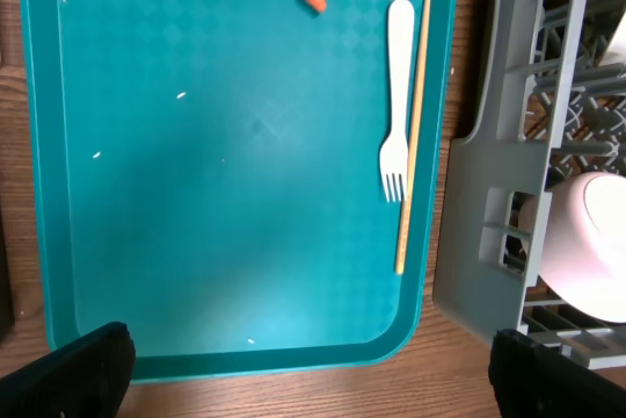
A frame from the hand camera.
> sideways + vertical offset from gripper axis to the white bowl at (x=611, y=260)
right 20.3 cm; down 7.0 cm
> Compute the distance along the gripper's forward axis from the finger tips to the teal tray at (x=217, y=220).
around 19.6 cm
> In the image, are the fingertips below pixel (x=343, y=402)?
no
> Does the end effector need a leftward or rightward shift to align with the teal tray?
left
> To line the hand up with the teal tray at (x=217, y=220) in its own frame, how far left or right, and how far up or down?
left 7.6 cm; down 6.7 cm
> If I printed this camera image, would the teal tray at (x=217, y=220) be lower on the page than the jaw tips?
no
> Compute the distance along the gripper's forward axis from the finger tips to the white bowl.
around 14.2 cm
